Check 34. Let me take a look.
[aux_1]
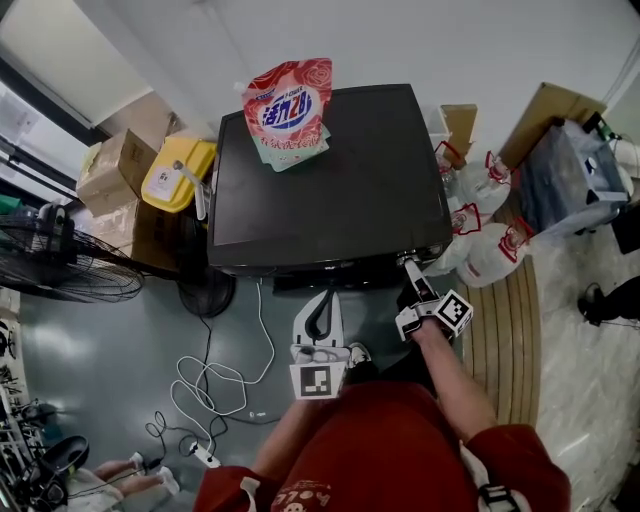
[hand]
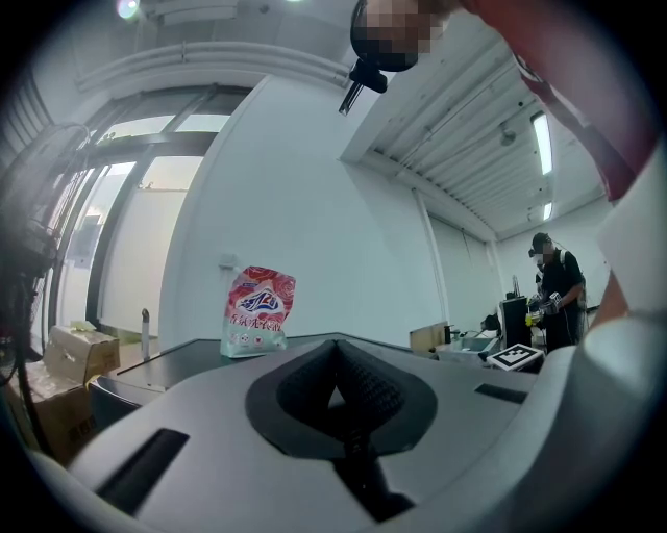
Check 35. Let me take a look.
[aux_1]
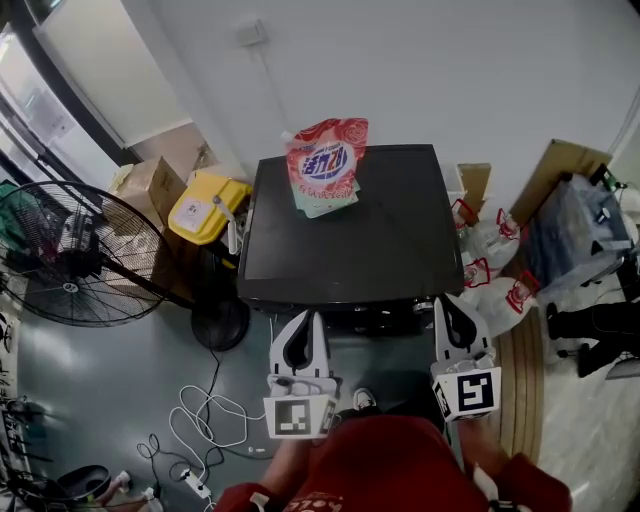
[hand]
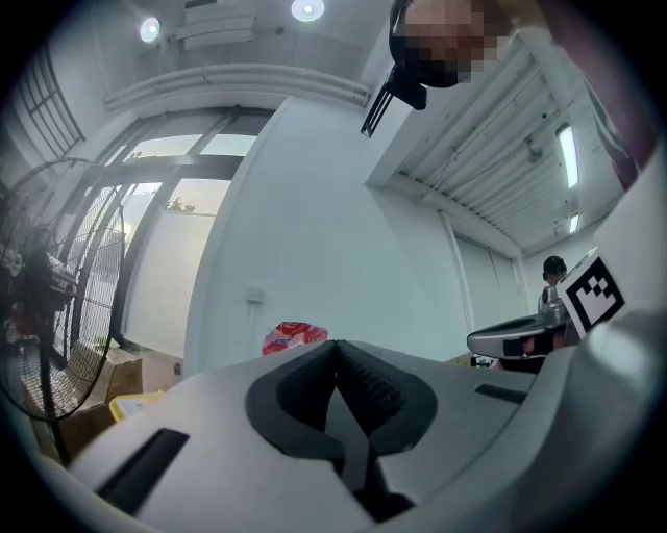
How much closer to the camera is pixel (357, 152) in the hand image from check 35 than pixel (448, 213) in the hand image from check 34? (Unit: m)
0.68
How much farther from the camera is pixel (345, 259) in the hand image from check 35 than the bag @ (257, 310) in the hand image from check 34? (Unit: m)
0.76
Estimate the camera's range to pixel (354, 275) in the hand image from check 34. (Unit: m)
1.18
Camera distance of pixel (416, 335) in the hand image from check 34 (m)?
1.24
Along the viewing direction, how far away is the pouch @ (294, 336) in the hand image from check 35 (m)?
0.46
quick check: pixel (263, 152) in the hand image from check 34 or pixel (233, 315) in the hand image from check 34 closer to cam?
pixel (233, 315) in the hand image from check 34
